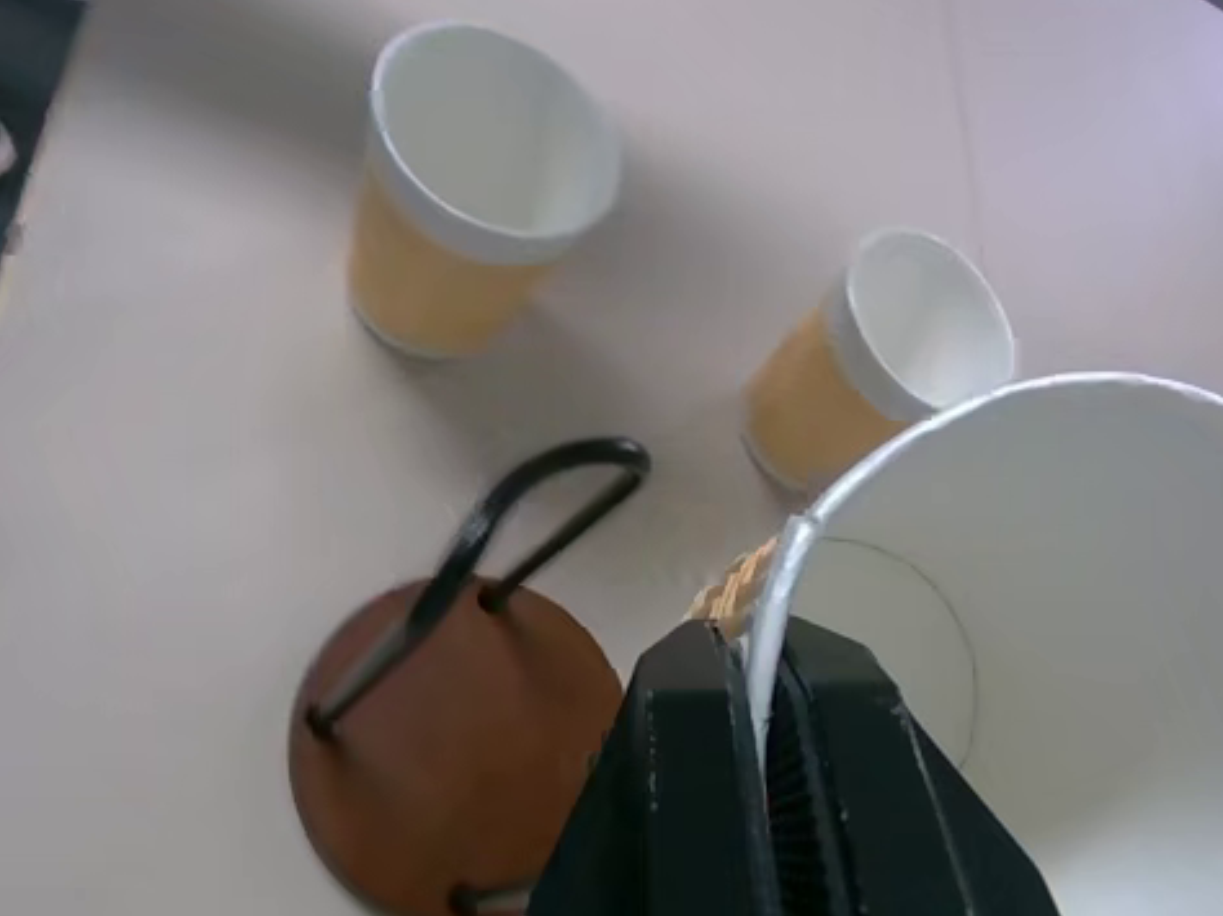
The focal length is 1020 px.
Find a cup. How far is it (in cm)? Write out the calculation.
Pixel: (491, 171)
Opposite edges: (467, 351), (507, 36)
Apparent size = √((507 − 467)² + (351 − 36)²) = 318 px
True size ≈ 9.5 cm
Distance from the camera = focal length × true size / apparent size = 1020 × 9.5 / 318 = 30.5 cm
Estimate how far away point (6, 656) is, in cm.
25.3
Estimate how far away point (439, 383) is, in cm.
33.8
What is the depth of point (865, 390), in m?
0.335
